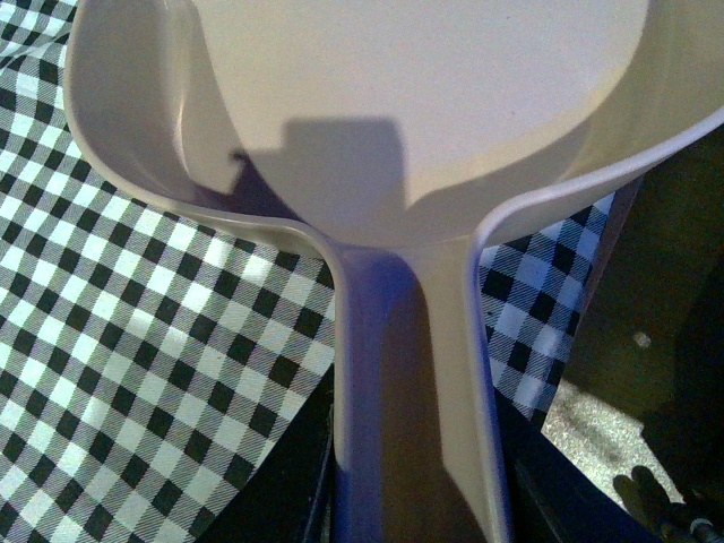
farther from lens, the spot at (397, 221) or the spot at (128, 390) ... The spot at (128, 390)
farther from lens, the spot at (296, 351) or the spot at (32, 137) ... The spot at (32, 137)
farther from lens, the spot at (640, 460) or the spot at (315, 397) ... The spot at (640, 460)
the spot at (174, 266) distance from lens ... 7.7 inches
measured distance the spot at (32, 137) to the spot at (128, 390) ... 5.9 inches
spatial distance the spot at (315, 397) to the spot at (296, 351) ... 3.5 inches
